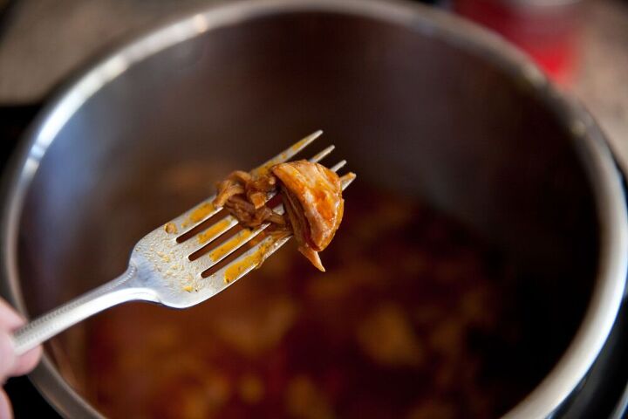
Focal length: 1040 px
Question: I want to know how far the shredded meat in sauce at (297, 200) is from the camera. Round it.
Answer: 35cm

